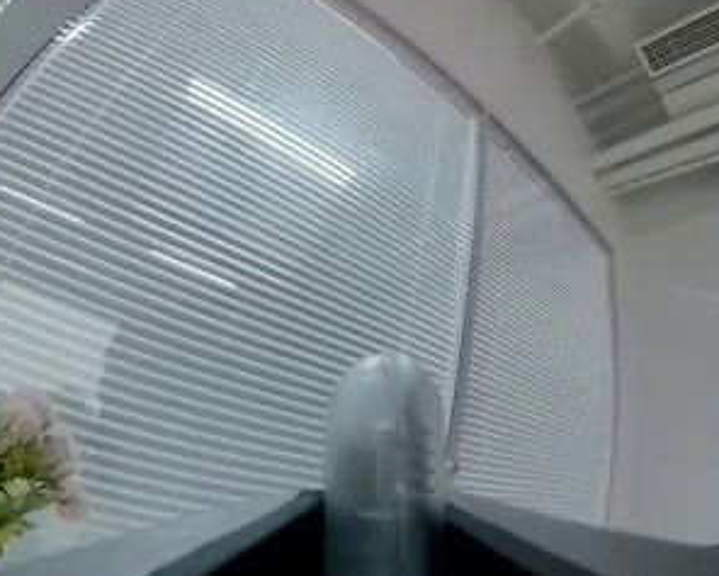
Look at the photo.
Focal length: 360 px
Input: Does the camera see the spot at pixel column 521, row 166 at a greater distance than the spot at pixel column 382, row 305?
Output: Yes.
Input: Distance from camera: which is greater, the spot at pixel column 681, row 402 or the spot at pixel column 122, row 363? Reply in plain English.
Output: As for the spot at pixel column 681, row 402 and the spot at pixel column 122, row 363, the farther away is the spot at pixel column 681, row 402.
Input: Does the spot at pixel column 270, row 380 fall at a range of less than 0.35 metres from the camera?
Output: No.
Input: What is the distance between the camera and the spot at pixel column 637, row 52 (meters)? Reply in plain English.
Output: The photo places the spot at pixel column 637, row 52 at a depth of 1.23 metres.
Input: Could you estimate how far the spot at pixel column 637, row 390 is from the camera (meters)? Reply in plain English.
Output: The spot at pixel column 637, row 390 sits 1.46 metres from the camera.
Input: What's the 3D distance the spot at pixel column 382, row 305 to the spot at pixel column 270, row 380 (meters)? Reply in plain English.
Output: The straight-line distance between the spot at pixel column 382, row 305 and the spot at pixel column 270, row 380 is 0.29 metres.
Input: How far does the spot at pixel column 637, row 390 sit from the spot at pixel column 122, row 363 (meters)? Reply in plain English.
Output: The distance from the spot at pixel column 122, row 363 to the spot at pixel column 637, row 390 is 1.99 metres.
